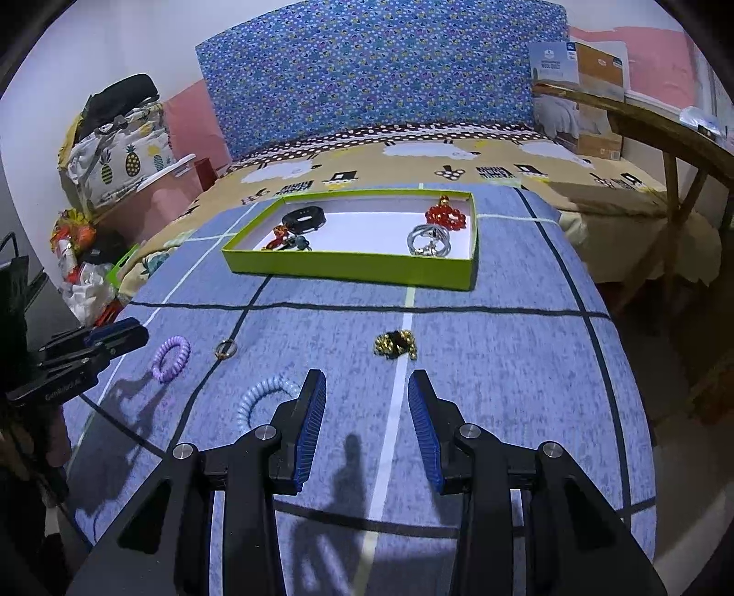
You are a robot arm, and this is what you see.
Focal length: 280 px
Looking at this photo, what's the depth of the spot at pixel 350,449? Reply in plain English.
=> Measured from the camera, the spot at pixel 350,449 is 15cm away.
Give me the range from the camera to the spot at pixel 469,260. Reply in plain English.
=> From the viewpoint of this photo, the spot at pixel 469,260 is 21cm away.
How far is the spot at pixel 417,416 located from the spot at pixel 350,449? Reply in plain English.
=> Measured point to point, the spot at pixel 417,416 and the spot at pixel 350,449 are 7cm apart.
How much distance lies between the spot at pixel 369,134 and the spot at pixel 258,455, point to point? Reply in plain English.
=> The actual distance between the spot at pixel 369,134 and the spot at pixel 258,455 is close to 139cm.
